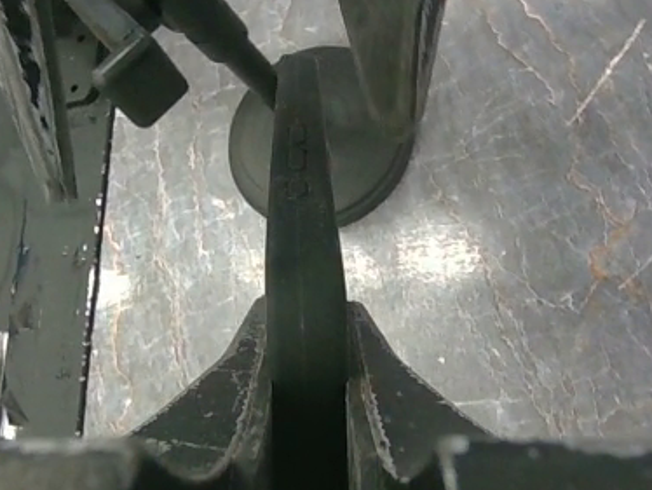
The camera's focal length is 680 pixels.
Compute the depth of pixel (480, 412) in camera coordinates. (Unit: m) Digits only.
0.334
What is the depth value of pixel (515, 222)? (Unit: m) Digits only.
0.352
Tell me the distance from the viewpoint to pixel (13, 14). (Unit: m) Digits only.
0.099
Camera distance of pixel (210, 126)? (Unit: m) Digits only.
0.434
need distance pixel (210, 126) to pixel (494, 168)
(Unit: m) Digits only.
0.182
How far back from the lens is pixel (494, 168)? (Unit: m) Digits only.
0.362
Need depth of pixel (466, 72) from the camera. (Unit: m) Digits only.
0.382
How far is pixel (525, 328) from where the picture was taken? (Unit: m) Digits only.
0.337
